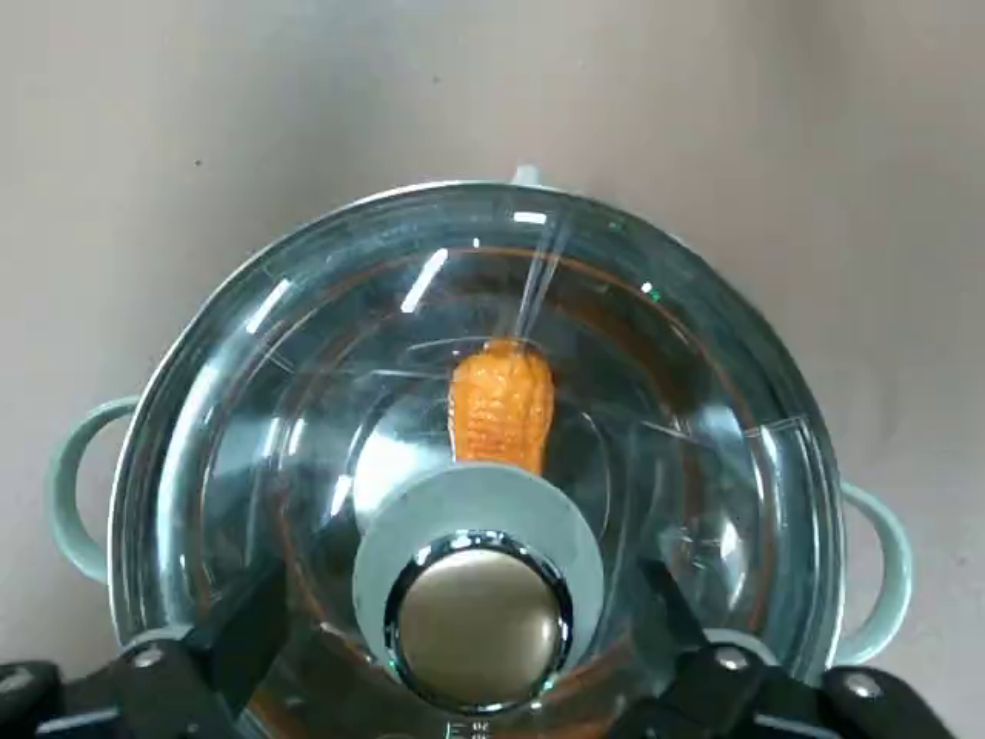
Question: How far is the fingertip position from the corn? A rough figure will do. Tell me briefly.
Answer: I estimate 7 cm.

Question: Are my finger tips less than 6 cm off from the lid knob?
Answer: yes

